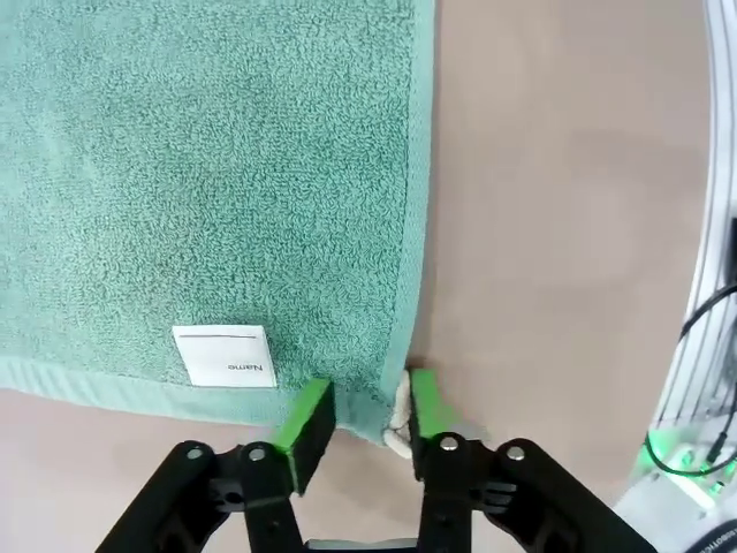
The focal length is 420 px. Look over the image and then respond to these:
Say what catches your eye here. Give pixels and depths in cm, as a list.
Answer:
- white tag (225,356): 14.8 cm

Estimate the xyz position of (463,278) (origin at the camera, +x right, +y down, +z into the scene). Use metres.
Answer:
(0.034, -0.002, 0.146)

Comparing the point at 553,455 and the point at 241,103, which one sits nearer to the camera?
the point at 241,103

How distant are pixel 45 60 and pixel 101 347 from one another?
12.0cm

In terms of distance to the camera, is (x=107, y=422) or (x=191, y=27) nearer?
(x=191, y=27)

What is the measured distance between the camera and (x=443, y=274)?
0.477 feet

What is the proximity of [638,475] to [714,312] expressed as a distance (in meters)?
0.188

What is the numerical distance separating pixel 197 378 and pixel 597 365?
165mm

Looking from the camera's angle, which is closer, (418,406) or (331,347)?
(418,406)

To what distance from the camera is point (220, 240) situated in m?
0.137

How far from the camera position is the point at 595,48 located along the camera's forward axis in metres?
0.127

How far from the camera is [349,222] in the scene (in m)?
0.138

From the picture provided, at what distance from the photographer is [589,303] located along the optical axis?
152 mm

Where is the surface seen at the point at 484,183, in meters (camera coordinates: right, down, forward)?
(0.040, -0.035, 0.138)

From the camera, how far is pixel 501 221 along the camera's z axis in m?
0.142

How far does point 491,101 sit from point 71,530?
30.5 cm

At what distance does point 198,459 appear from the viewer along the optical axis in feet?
0.324

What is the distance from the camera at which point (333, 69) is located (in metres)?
0.125
